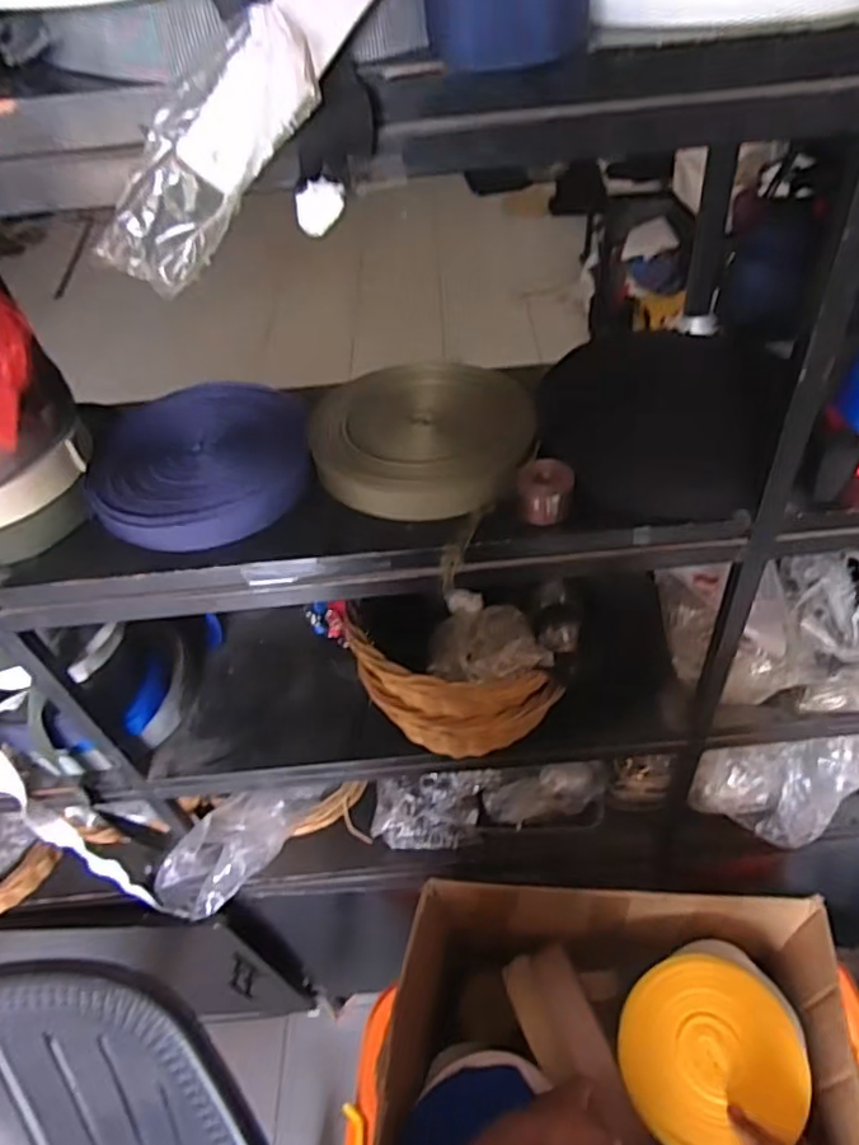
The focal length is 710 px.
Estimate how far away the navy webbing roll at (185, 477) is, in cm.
54.7
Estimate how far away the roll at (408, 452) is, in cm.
54.8
